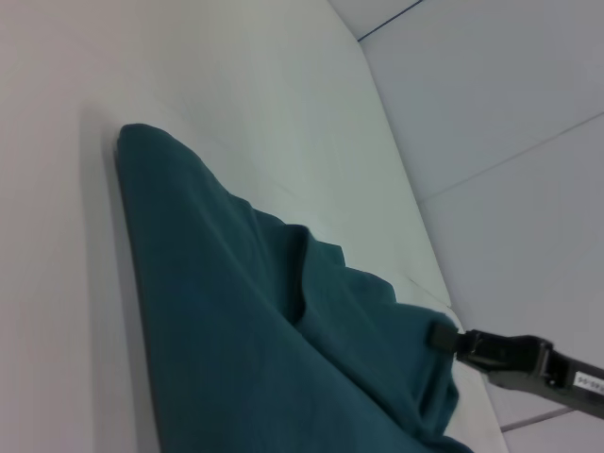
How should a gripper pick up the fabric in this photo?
Pinch a raised fold and lift gently.
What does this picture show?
A dark teal piece of fabric lies on a pale surface, with a black gripper finger reaching in from the right and touching or holding its edge.
camera distance: the point at column 289, row 26 less than the point at column 174, row 436?
Nope
